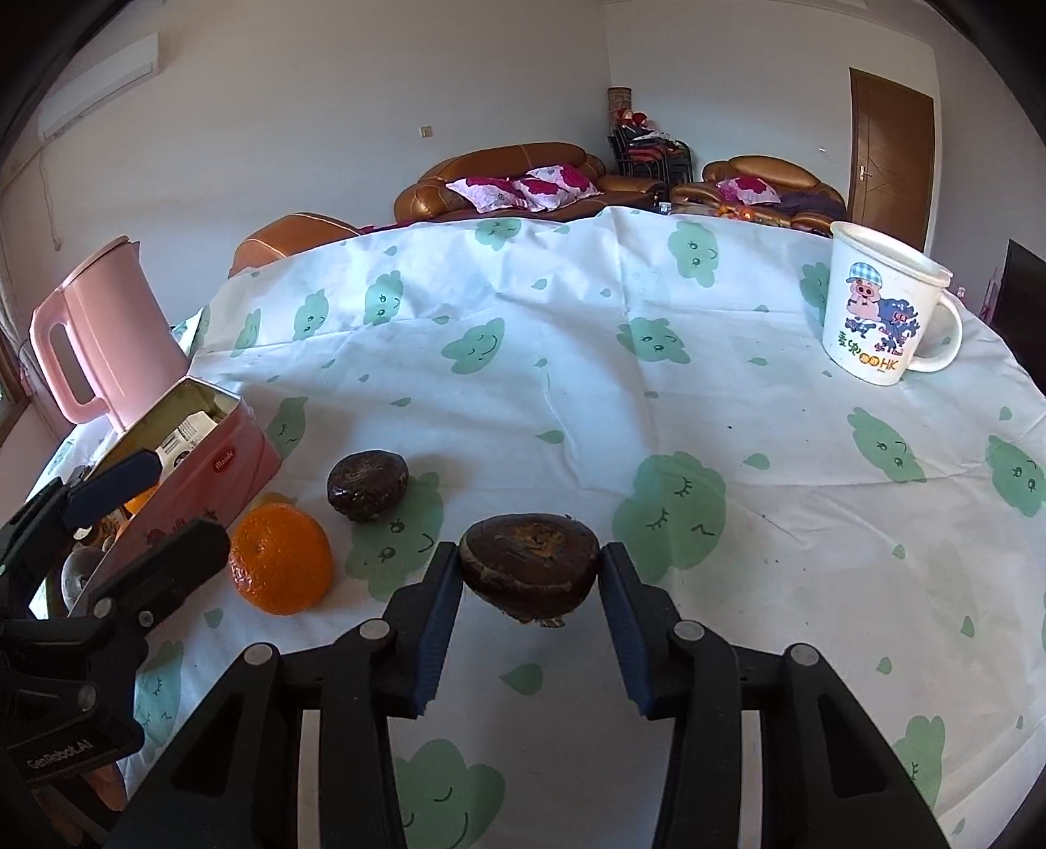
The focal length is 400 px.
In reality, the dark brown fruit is 1.5 in wide.
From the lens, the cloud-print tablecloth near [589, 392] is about 8.4 in away.
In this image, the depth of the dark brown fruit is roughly 4.1 in.
